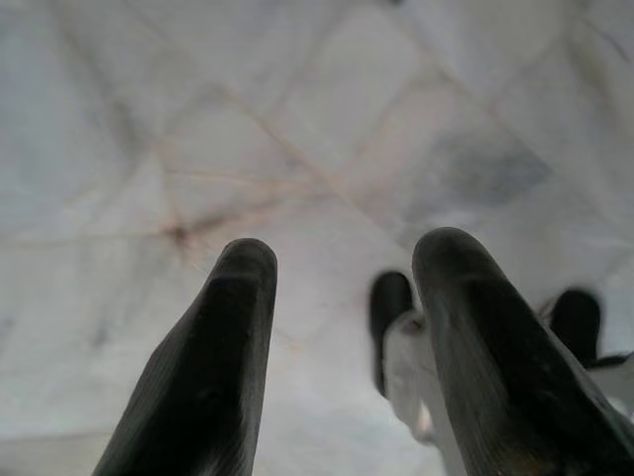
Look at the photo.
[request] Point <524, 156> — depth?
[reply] The camera is 24.2 in from point <524, 156>.
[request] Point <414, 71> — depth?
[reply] The camera is 24.4 in from point <414, 71>.
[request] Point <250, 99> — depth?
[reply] The camera is 24.7 in from point <250, 99>.
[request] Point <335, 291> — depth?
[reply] The camera is 24.7 in from point <335, 291>.
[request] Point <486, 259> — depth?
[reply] The camera is 3.5 in from point <486, 259>.
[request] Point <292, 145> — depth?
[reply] The camera is 24.7 in from point <292, 145>.
